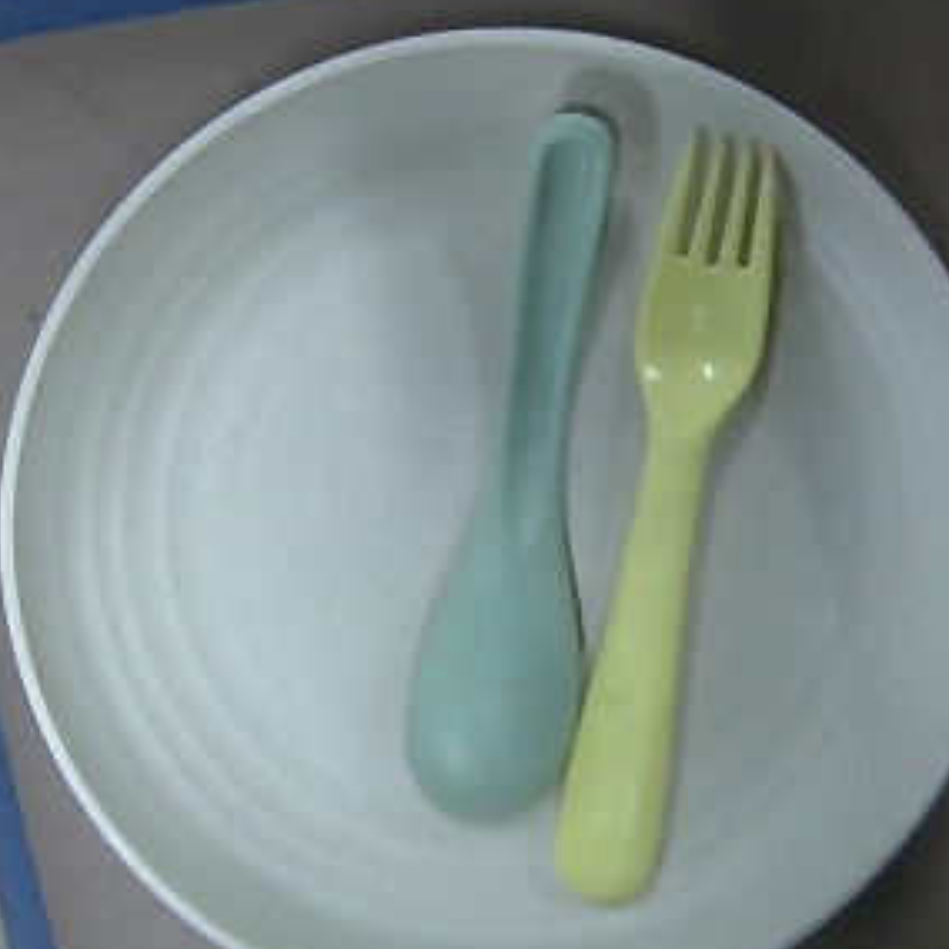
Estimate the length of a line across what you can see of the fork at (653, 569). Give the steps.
Real span ≈ 16.3 cm
Endpoints: (588, 896), (739, 143)
Span in pixels = √((739 − 588)² + (896 − 143)²) = 768 px
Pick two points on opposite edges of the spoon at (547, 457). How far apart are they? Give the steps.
Real span ≈ 14.5 cm
Endpoints: (468, 816), (614, 157)
Span in pixels = √((614 − 468)² + (816 − 157)²) = 675 px
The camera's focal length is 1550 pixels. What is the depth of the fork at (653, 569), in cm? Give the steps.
Depth = focal length × real span ÷ span in pixels = 1550 × 16.3 ÷ 768 = 32.9 cm
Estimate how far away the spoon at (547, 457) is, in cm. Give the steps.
Depth = focal length × real span ÷ span in pixels = 1550 × 14.5 ÷ 675 = 33.3 cm
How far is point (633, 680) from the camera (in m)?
0.325
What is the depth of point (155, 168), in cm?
31.0
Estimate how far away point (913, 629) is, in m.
0.343
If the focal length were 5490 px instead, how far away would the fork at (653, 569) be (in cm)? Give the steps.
Depth = focal length × real span ÷ span in pixels = 5490 × 16.3 ÷ 768 = 116.5 cm
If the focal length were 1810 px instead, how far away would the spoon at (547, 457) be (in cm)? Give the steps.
Depth = focal length × real span ÷ span in pixels = 1810 × 14.5 ÷ 675 = 38.9 cm
